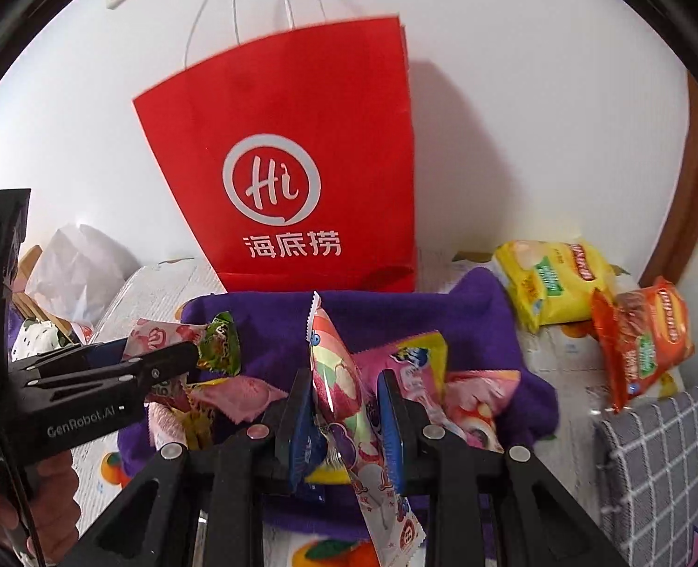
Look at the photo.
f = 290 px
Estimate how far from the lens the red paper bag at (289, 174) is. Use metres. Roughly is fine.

0.21 m

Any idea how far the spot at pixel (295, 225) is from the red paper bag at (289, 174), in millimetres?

48 mm

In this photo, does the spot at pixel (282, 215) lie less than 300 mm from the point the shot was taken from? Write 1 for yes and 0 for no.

1

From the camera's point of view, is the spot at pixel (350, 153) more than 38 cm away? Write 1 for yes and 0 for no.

0

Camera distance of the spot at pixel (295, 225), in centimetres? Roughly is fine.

24 cm

